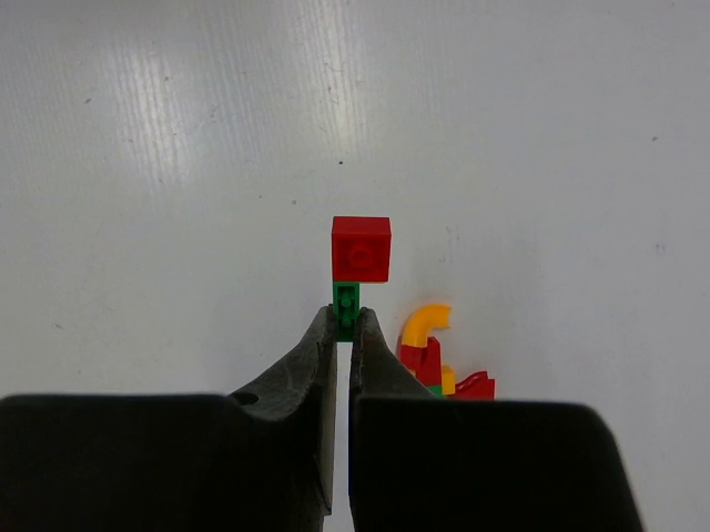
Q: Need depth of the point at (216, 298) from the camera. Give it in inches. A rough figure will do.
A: Somewhere near 12 in.
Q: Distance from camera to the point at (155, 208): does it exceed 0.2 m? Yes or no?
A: Yes
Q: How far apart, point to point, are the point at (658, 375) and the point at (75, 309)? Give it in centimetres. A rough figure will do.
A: It comes to 44 cm.
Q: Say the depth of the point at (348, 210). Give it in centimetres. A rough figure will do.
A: About 30 cm.
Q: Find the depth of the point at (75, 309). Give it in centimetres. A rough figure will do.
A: About 29 cm.
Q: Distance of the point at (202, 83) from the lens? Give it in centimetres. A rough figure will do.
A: The depth is 28 cm.
